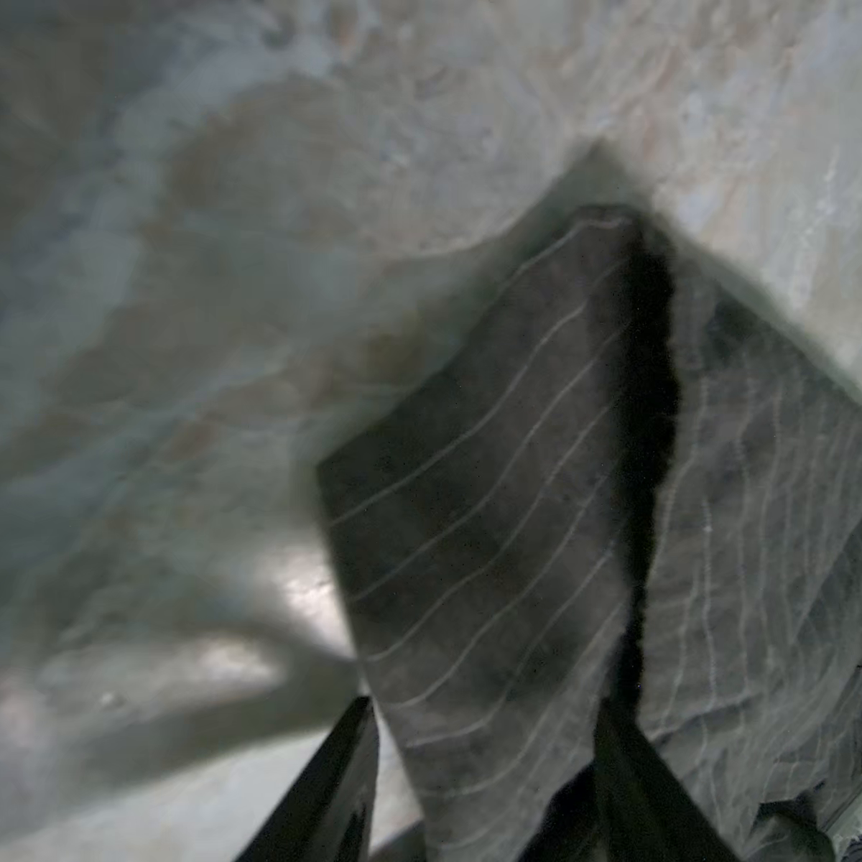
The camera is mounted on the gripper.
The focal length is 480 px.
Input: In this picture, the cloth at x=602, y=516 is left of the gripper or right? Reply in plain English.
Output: The cloth at x=602, y=516? right.
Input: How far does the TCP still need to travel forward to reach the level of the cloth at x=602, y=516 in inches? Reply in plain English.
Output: Close to 0.9 inches.
